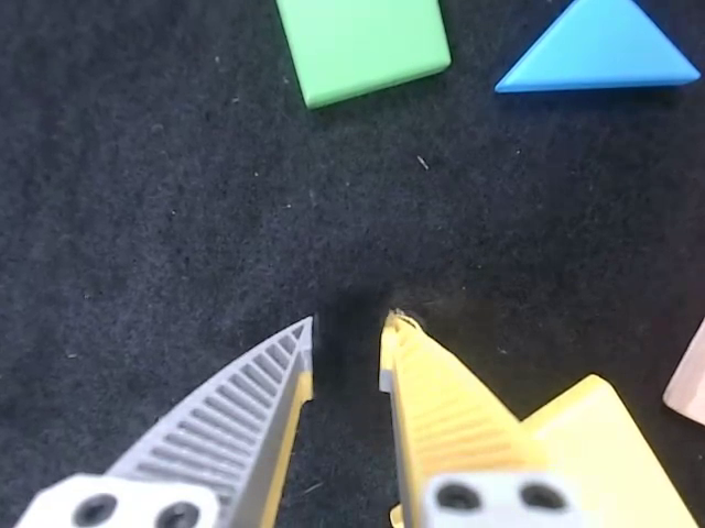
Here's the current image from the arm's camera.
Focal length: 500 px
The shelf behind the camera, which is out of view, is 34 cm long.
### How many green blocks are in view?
There is one green block.

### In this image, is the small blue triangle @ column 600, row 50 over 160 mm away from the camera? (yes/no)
No.

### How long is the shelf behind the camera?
34 cm

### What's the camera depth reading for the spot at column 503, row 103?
135 mm.

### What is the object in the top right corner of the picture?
It is a blue triangular block.

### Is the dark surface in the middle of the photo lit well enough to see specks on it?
Yes, the lighting is good enough to see small light specks on it.

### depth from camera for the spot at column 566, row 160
136 mm.

